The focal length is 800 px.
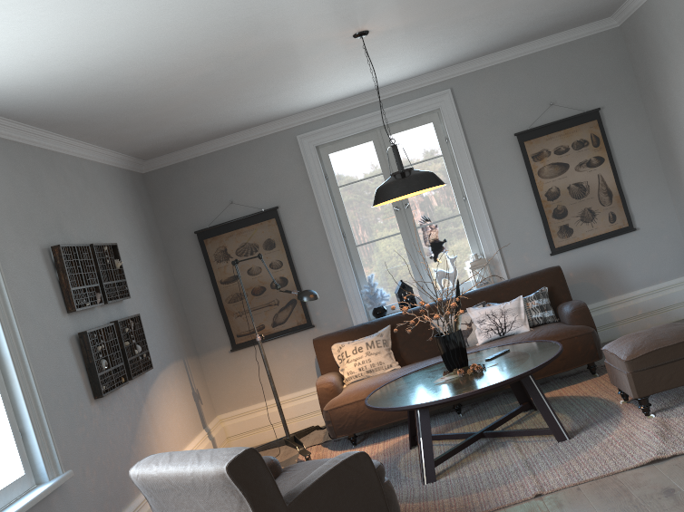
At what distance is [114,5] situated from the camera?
3.48 meters

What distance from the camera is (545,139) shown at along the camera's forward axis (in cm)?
705

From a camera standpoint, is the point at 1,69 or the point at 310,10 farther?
the point at 310,10

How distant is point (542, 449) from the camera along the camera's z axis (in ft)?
15.1

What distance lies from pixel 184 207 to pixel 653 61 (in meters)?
4.23

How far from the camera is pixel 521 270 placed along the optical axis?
7.14 metres

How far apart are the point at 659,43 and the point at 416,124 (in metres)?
2.12

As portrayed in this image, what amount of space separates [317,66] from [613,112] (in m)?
2.95

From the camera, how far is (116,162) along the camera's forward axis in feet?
21.7

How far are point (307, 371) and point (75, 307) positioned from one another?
2.82 metres

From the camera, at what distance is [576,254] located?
7.11 meters

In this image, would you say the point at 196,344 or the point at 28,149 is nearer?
the point at 28,149

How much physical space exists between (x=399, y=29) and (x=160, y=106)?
168 cm

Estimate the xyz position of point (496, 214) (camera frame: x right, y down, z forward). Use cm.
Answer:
(138, -37, 714)

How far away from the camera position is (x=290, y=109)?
6.86 m

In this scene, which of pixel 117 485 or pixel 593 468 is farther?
pixel 117 485

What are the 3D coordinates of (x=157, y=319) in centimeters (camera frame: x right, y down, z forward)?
(-148, 51, 652)

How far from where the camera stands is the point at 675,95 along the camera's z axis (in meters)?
6.27

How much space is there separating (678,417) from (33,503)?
11.1ft

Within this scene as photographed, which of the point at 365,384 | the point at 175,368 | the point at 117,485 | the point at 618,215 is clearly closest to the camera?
the point at 117,485

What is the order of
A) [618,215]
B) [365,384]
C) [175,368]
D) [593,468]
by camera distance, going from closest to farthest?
[593,468] < [365,384] < [175,368] < [618,215]

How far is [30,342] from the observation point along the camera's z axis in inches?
171

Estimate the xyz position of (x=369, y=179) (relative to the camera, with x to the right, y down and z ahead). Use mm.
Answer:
(251, -688, 7256)
